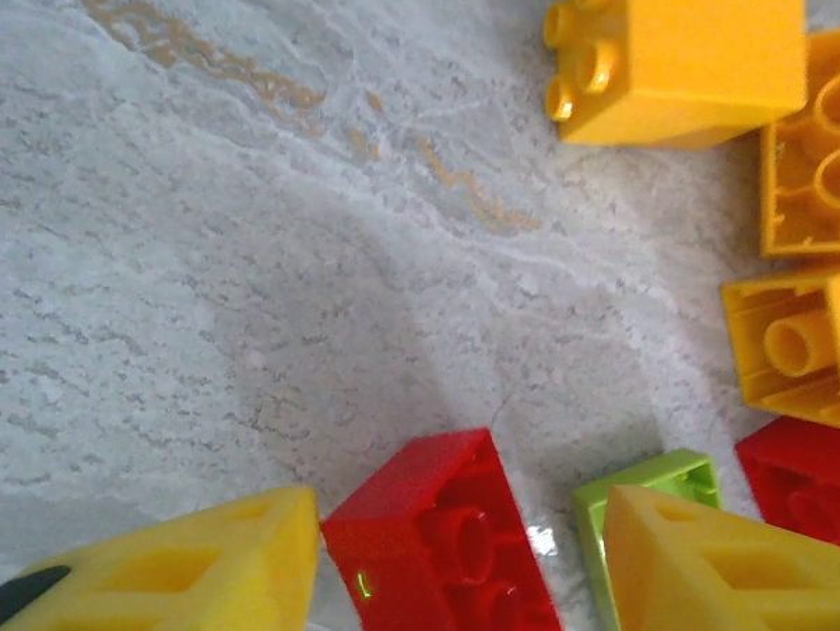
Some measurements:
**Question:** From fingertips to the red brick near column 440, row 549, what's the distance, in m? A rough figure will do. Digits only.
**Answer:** 0.01

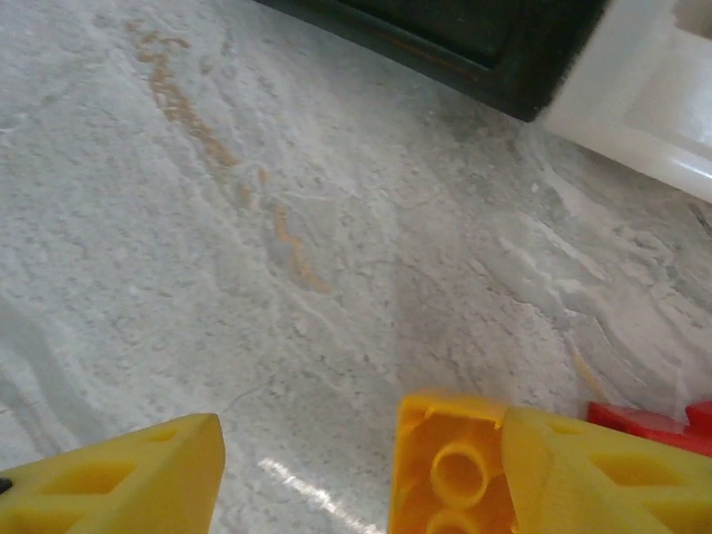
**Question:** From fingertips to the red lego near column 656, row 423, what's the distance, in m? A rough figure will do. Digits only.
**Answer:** 0.08

